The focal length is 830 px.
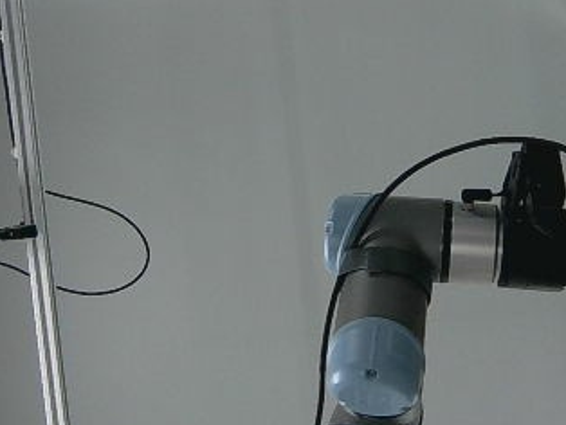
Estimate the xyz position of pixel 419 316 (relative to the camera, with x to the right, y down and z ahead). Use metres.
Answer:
(0.111, 0.084, 0.681)

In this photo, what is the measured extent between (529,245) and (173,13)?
5.904ft

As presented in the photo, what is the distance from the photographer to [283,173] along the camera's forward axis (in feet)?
7.678

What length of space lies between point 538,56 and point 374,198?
168.6cm

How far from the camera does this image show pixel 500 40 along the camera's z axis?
224.4 centimetres

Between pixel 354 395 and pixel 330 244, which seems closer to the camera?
pixel 354 395

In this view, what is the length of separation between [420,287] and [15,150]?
86.1cm

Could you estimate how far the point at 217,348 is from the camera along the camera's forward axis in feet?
7.873

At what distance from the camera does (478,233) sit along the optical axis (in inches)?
27.63

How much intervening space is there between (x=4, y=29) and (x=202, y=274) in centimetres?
117.6

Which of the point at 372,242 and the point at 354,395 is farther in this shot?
the point at 372,242

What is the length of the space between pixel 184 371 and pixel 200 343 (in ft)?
0.313

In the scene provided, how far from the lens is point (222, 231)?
2.367 metres

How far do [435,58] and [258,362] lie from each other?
0.986m

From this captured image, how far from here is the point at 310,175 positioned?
2.337 metres

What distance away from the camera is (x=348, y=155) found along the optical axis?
2322mm

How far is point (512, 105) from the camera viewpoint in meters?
2.269

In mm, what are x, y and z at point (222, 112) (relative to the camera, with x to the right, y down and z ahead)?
(-169, -281, 2336)

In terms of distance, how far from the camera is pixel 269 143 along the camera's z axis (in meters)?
2.335

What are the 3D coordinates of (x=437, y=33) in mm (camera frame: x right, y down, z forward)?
(425, -495, 2256)
